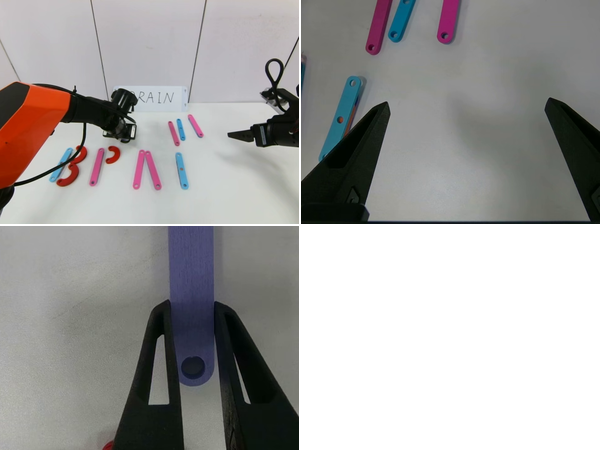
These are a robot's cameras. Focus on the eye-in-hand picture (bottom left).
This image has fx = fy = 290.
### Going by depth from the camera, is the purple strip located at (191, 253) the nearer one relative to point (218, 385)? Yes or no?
yes

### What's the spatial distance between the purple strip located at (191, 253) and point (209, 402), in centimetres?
6.6

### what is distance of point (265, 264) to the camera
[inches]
4.7

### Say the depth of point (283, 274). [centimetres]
11.8

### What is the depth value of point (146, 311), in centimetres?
12.7

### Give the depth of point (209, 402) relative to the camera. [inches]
5.2

